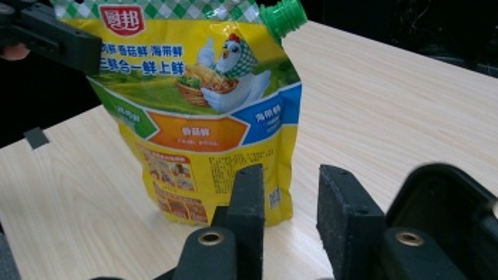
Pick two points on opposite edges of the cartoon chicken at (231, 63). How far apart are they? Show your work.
Real size ≈ 4.0 cm
Edges: (227, 39), (240, 105)
Apparent size = √((240 - 227)² + (105 - 39)²) = 67 px
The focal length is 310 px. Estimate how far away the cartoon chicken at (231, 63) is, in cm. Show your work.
Distance from the camera = focal length × real size / apparent size = 310 × 4.0 / 67 = 18.5 cm
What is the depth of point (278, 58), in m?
0.184
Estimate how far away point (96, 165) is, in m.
0.364
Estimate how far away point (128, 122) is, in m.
0.226
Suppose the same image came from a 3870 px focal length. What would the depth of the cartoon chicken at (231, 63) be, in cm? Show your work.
Distance from the camera = focal length × real size / apparent size = 3870 × 4.0 / 67 = 231.0 cm
